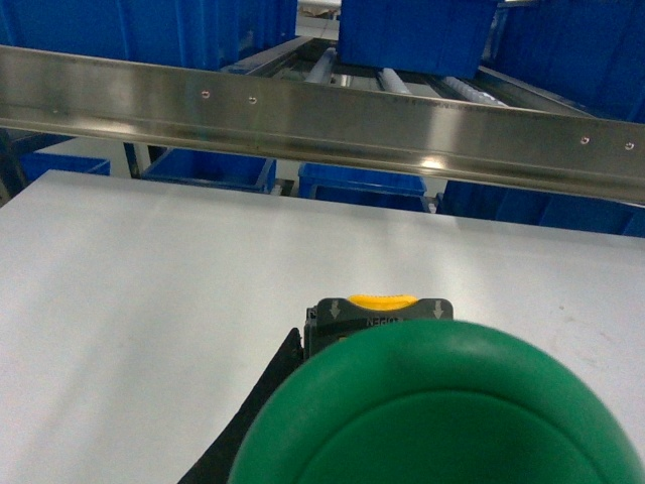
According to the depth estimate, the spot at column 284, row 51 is 790mm from the camera.
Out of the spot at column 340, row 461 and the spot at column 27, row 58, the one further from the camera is the spot at column 27, row 58.
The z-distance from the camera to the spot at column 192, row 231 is 525mm.
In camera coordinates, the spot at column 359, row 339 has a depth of 71mm.
